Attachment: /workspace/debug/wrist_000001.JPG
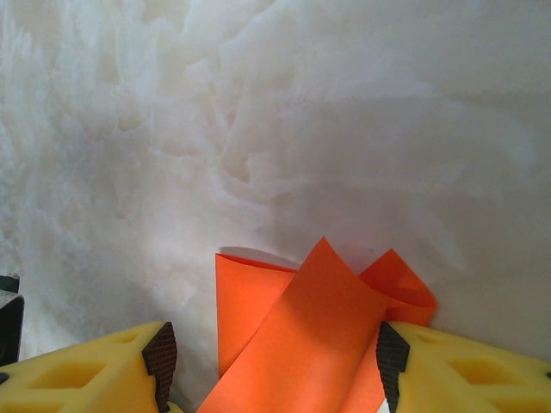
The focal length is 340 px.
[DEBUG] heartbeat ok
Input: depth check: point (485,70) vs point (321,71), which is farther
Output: point (321,71)
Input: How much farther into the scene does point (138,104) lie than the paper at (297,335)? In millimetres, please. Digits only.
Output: 46
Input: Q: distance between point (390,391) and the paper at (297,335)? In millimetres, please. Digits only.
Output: 31
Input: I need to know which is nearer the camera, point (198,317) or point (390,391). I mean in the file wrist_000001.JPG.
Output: point (390,391)
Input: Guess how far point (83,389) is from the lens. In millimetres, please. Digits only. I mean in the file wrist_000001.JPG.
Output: 61
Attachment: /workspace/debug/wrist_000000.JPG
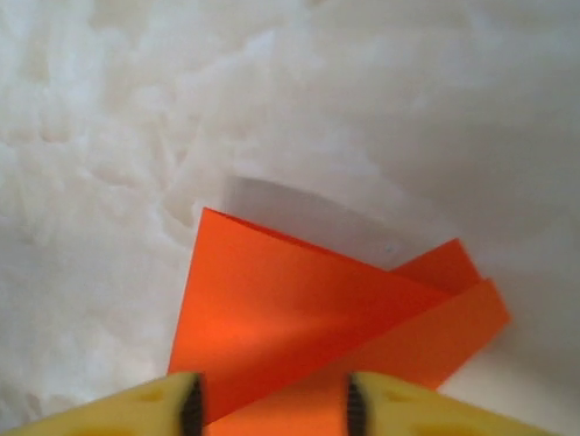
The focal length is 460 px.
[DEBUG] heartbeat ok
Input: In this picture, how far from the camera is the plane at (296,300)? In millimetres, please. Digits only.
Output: 116
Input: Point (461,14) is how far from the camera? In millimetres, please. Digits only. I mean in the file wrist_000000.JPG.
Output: 108
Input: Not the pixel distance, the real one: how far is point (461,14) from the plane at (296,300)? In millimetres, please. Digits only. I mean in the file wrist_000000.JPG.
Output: 79
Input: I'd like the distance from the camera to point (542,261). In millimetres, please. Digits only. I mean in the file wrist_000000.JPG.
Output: 101
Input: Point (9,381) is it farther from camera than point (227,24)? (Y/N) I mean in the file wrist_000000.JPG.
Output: Y
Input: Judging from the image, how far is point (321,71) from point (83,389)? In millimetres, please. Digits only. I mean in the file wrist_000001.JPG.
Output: 94
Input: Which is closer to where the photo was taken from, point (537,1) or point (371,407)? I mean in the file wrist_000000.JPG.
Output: point (371,407)
